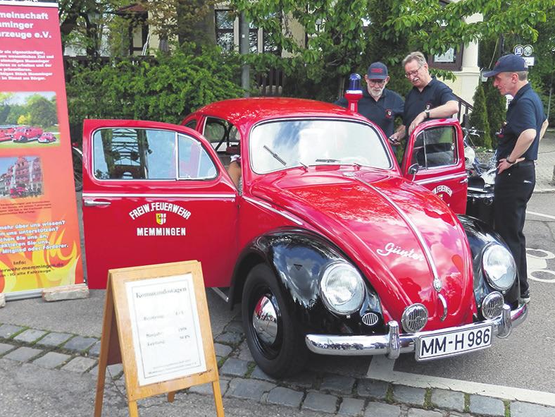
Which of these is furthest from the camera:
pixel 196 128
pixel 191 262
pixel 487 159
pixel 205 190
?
pixel 487 159

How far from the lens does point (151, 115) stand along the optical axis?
10.4 m

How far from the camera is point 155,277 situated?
3012 mm

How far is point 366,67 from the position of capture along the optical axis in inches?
420

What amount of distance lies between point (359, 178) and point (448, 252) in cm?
113

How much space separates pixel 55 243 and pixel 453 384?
365 cm

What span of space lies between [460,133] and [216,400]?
3962mm

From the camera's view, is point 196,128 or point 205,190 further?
point 196,128

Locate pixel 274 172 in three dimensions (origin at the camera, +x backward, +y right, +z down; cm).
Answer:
(-468, -3, -29)

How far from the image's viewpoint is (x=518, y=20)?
9.96 meters

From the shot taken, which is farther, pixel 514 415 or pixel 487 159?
pixel 487 159

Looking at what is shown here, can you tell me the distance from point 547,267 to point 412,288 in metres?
3.66

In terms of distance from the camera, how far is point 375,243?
3.67 metres

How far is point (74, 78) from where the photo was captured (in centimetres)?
1153

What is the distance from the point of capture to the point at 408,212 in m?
4.00

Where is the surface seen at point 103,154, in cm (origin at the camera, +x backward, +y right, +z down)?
(-475, -143, -44)

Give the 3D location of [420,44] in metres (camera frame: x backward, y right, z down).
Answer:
(-10.58, 2.61, -2.99)

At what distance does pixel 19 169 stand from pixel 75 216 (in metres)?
0.63

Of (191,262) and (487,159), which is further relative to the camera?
(487,159)

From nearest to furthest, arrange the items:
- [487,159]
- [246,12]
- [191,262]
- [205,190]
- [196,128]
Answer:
[191,262], [205,190], [196,128], [246,12], [487,159]

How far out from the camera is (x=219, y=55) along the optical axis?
11.1 meters

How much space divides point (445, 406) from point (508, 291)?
903 mm

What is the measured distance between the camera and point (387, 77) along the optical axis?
6.59 metres
